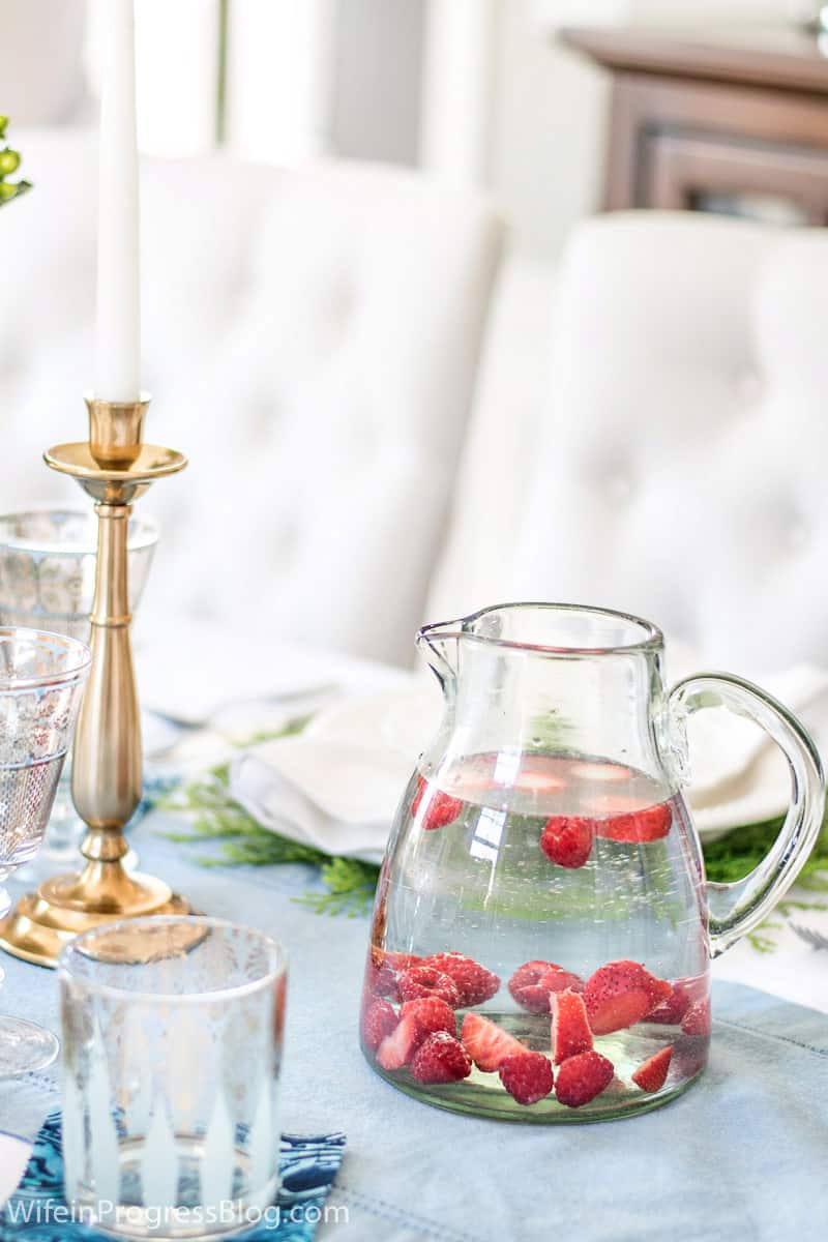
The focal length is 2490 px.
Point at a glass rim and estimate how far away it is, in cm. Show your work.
Position in the image: (550, 650)
Opposite edges: (418, 629), (661, 634)
Size in pixels = √((661 - 418)² + (634 - 629)²) = 243 px
Real size ≈ 10.1 cm
Distance from the camera = focal length × real size / size in pixels = 2490 × 10.1 / 243 = 103.5 cm
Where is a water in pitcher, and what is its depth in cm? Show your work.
Position in the image: (537, 942)
Opposite edges: (537, 1118), (540, 752)
Size in pixels = √((540 - 537)² + (1118 - 752)²) = 366 px
Real size ≈ 14.7 cm
Distance from the camera = focal length × real size / size in pixels = 2490 × 14.7 / 366 = 100.0 cm
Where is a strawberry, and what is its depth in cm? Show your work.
Position in the image: (622, 995)
Opposite edges: (586, 1010), (661, 979)
Size in pixels = √((661 - 586)² + (1010 - 979)²) = 81 px
Real size ≈ 3.3 cm
Distance from the camera = focal length × real size / size in pixels = 2490 × 3.3 / 81 = 101.4 cm
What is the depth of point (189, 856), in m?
1.271
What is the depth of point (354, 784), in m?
1.277
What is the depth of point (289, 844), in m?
1.273
